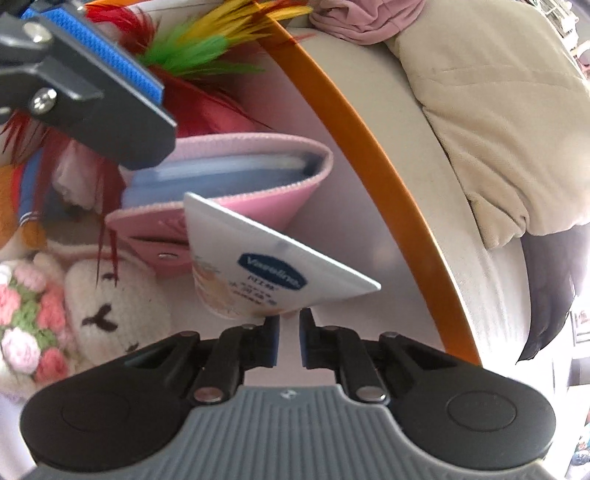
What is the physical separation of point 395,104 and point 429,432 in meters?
0.37

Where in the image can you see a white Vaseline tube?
(266,266)

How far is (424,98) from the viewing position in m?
0.29

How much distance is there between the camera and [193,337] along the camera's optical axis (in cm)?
8.3

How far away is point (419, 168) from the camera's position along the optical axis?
0.30m

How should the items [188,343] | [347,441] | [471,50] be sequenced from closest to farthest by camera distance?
1. [347,441]
2. [188,343]
3. [471,50]

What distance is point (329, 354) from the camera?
0.09 meters

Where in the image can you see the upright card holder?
(258,155)

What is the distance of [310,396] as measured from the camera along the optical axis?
0.06 m

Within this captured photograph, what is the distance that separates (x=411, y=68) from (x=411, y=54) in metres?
0.03

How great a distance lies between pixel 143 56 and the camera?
0.14 m

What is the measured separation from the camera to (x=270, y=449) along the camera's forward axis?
41 mm

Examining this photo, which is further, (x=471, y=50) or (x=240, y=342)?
(x=471, y=50)

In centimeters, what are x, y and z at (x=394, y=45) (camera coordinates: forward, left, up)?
(30.0, -14.6, 30.1)

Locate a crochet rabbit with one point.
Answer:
(111, 303)

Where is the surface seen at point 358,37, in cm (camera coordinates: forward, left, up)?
(31.8, -9.8, 32.4)

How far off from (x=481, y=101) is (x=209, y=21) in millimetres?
336

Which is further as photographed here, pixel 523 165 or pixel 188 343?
pixel 523 165

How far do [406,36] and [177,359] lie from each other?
45.3 cm

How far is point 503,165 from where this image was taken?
0.27 metres
